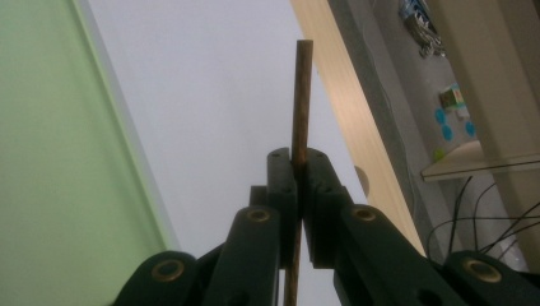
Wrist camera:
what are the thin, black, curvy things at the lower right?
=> cables or wires
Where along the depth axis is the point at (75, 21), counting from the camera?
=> Roughly 20.7 centimeters.
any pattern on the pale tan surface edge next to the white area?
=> light wood grain
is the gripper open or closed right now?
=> It's closed, with its fingers pinched around something.
